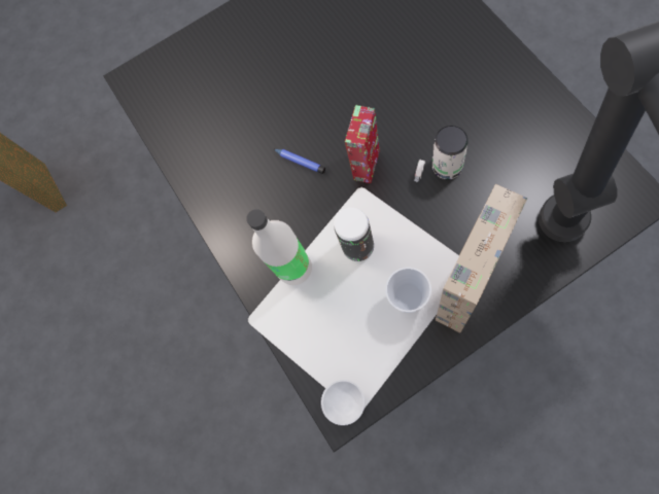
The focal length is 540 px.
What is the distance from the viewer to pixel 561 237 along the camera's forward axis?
1.06 m

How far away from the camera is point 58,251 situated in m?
2.12

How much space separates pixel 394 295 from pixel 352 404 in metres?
0.23

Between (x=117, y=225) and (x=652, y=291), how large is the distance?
193.2 centimetres

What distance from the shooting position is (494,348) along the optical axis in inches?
70.10

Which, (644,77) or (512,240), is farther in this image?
(512,240)

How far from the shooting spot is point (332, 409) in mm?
1052

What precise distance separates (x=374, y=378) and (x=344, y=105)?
0.62 m

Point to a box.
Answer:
(479, 257)

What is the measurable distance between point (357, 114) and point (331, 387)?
0.53 meters

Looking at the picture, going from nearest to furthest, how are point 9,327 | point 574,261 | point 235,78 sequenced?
point 574,261 < point 235,78 < point 9,327

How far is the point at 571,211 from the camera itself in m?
0.95

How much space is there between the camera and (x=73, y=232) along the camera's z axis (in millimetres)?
2138

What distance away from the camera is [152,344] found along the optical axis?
6.422 feet

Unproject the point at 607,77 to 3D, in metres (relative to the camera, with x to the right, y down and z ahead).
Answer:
(0.368, -0.224, 0.697)

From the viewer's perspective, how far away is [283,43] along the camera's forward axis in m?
1.34

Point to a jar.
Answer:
(354, 234)

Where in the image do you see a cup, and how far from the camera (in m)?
(408,289), 1.103 m

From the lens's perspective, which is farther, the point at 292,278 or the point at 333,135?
the point at 333,135

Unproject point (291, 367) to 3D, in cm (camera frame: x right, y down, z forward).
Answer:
(-7.4, 24.3, 109.7)

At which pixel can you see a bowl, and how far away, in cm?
[343, 401], 105.6 cm
